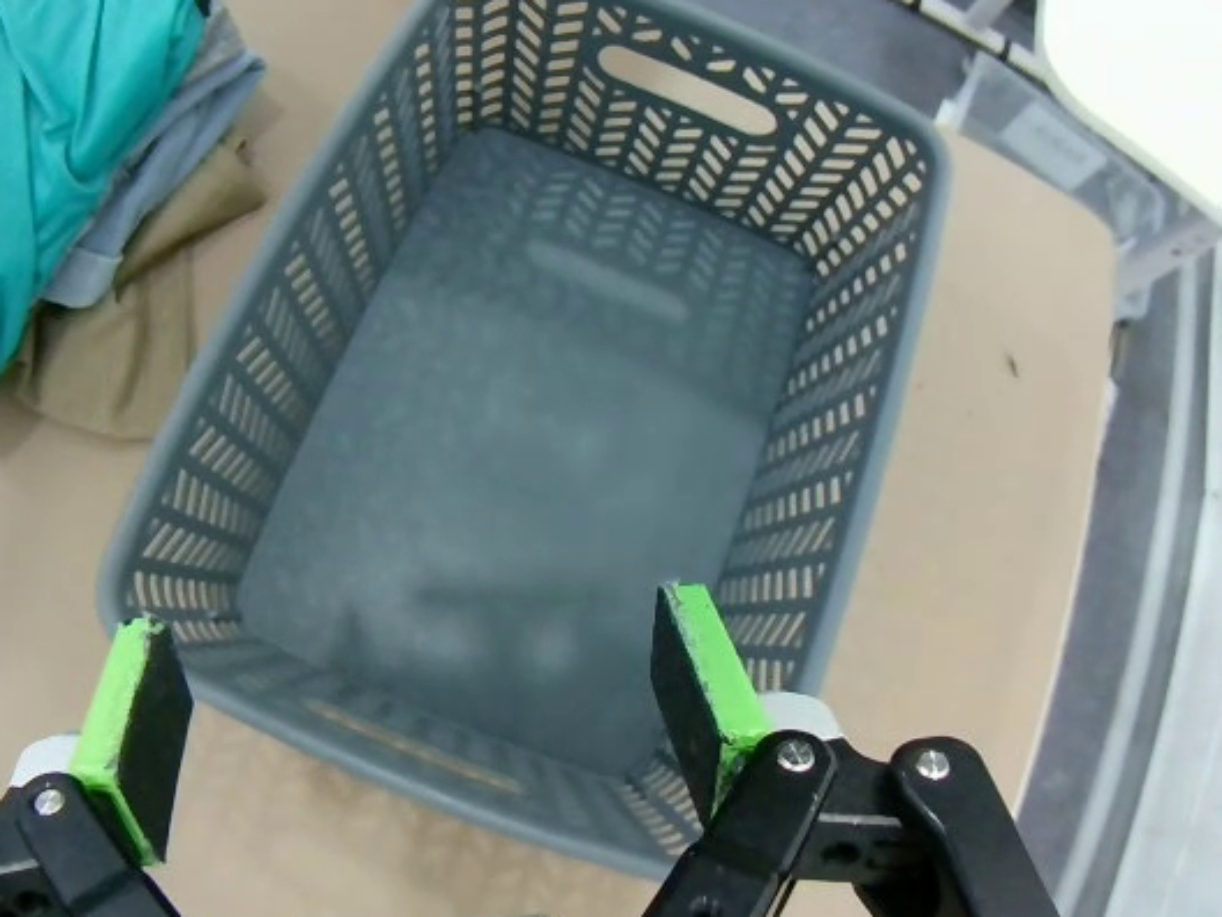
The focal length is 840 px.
> Would a 6 inches slot accommodate the basket located at (558, 350) widthwise?
a. No
b. Yes
a.
> From where this photo was taken, how far away is the basket located at (558, 350)?
a. 8.1 inches
b. 16.0 inches
b.
